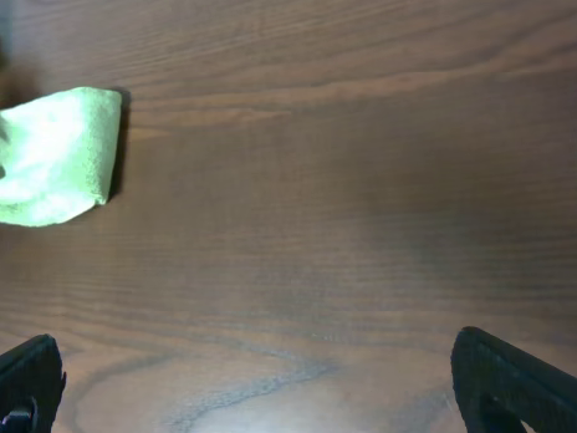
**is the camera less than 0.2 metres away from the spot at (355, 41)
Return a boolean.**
False

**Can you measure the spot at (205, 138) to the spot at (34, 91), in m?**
0.244

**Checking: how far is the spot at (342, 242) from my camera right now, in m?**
0.264

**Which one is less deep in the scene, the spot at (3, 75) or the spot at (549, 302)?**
spot at (549, 302)

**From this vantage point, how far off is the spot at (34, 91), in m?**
0.416

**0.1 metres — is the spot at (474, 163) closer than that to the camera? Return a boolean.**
False

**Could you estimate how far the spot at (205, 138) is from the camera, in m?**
0.323

